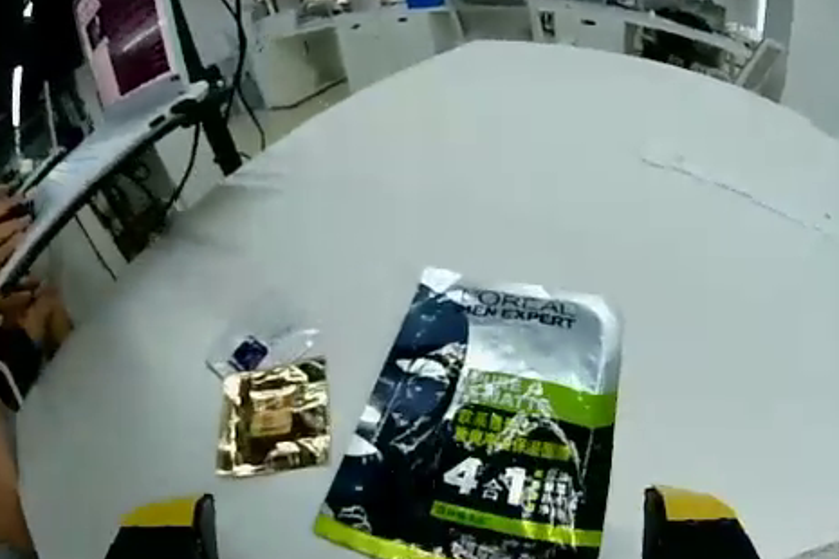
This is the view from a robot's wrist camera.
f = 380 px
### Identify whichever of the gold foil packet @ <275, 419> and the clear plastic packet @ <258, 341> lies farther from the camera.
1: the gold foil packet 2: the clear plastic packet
2

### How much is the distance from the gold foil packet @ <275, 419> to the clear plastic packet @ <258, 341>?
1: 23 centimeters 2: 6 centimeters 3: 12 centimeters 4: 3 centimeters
2

